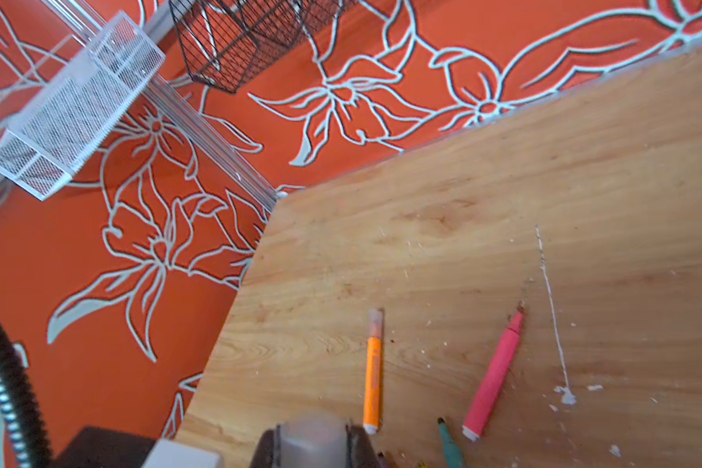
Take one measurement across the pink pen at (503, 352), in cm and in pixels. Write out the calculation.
Actual size ≈ 12.5 cm
Opposite edges: (469, 438), (523, 305)
Size in pixels = √((523 − 469)² + (438 − 305)²) = 144 px
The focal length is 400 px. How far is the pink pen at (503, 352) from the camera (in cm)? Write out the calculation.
Distance from the camera = focal length × actual size / size in pixels = 400 × 12.5 / 144 = 34.7 cm
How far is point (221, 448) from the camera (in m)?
0.554
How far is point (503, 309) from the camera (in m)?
0.401
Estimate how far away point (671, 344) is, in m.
0.298
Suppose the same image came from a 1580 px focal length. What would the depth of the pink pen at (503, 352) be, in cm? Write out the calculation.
Distance from the camera = focal length × actual size / size in pixels = 1580 × 12.5 / 144 = 137.2 cm
